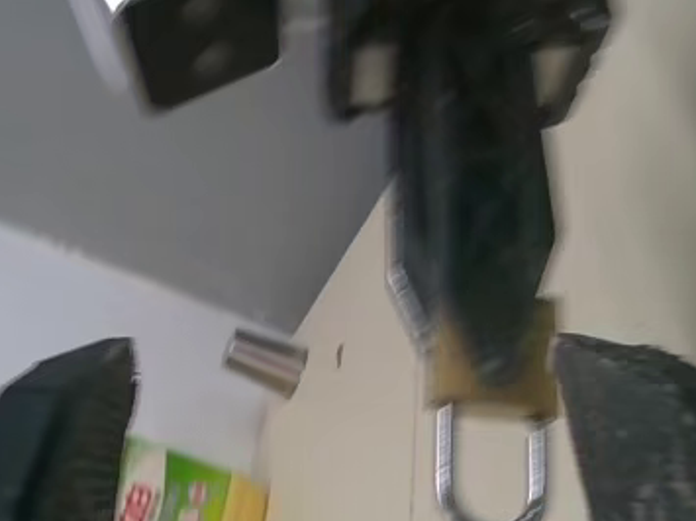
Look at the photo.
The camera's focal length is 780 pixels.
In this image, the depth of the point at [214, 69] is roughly 182 mm.
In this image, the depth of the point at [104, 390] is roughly 86 mm.
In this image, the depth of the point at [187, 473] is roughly 601 mm.
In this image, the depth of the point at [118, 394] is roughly 92 mm.
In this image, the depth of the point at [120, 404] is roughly 93 mm.
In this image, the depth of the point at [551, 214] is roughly 139 mm.
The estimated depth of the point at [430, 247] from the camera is 143 mm.
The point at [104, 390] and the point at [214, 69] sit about 114 mm from each other.
